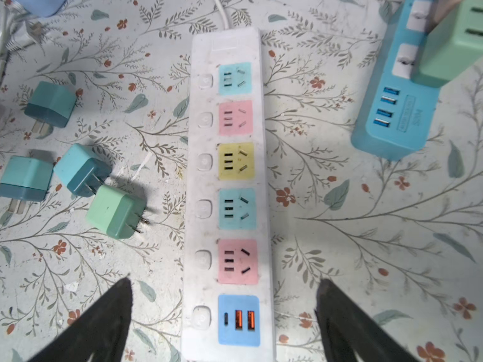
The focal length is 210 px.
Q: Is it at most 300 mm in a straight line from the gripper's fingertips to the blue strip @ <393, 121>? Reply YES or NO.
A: YES
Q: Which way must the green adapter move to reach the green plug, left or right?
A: left
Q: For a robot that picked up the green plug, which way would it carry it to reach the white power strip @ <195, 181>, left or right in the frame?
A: right
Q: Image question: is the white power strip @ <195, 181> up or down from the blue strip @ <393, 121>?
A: down
